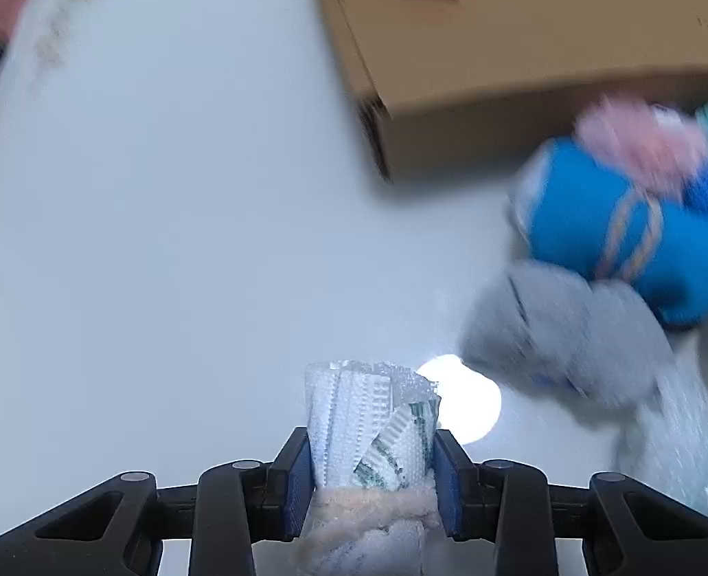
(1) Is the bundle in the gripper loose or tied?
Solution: Tied around with a band
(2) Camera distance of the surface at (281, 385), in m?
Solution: 0.207
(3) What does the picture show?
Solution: A black gripper holds a white bundle with green markings over a white surface, with a cardboard box and other bundles, including a blue one and a grey one, nearby.
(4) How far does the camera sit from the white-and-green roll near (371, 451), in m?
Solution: 0.122
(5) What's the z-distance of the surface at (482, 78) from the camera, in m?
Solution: 0.247
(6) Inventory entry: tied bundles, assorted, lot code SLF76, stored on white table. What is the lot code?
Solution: The lot code is SLF76.
